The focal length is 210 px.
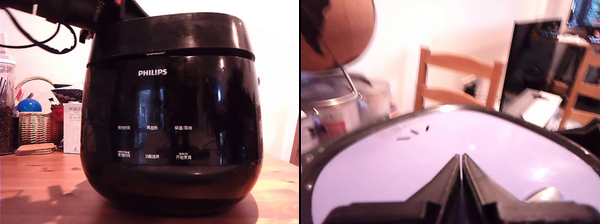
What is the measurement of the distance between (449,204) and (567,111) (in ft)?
3.58

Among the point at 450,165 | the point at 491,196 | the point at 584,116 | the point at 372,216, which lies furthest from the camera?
the point at 584,116

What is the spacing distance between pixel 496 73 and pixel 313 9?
52.1 cm

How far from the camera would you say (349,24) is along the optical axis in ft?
1.27

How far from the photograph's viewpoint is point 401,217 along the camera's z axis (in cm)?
5.4

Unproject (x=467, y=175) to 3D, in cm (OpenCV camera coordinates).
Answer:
(0.8, 3.1, 10.1)

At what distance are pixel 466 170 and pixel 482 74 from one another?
2.125 ft

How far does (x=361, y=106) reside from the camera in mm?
507

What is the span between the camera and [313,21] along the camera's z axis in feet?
1.13

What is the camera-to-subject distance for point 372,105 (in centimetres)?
52.8

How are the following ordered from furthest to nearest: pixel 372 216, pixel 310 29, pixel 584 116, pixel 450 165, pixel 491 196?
1. pixel 584 116
2. pixel 310 29
3. pixel 450 165
4. pixel 491 196
5. pixel 372 216

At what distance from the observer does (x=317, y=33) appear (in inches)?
14.11

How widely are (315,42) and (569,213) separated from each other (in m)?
0.44

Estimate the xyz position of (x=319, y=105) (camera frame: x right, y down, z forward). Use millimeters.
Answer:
(-263, -12, 421)

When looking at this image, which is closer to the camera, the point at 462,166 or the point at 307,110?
the point at 462,166

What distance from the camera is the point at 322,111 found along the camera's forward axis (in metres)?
0.43

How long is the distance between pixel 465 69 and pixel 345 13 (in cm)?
45.2

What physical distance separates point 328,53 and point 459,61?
1.481ft

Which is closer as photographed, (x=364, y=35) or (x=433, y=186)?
(x=433, y=186)

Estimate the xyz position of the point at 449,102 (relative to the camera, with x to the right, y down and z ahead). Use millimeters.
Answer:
(-11, -34, 818)

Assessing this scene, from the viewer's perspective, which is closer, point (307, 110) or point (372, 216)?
point (372, 216)

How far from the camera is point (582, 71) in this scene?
97.4 cm

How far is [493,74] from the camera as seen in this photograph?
2.319 feet
